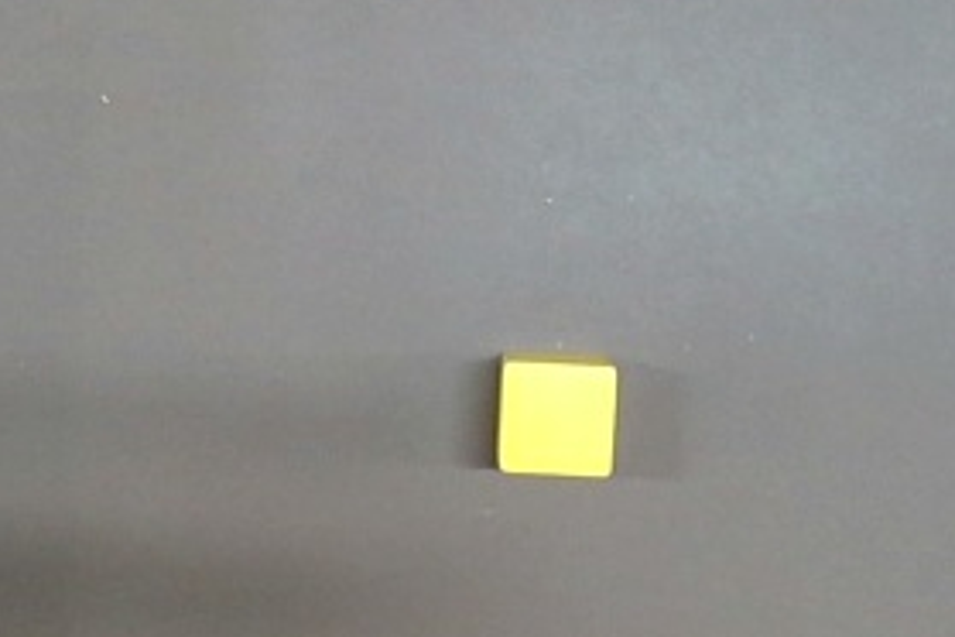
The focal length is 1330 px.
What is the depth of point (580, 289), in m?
0.624
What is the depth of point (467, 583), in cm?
64.3
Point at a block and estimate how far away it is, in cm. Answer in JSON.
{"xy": [556, 402], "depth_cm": 58.9}
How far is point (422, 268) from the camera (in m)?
0.627
